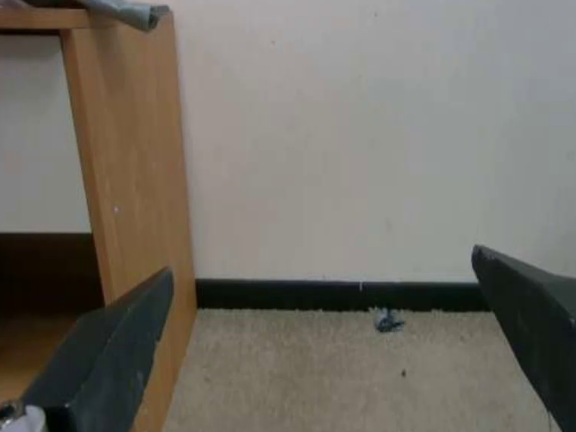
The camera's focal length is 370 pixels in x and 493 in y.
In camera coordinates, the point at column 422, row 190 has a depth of 72 cm.
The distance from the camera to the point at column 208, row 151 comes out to 70 cm.
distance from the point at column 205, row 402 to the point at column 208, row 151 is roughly 34 cm
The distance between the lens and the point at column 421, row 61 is 65 cm.
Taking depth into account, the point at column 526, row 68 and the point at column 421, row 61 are 19 cm apart.
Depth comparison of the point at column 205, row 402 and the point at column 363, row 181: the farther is the point at column 363, row 181.
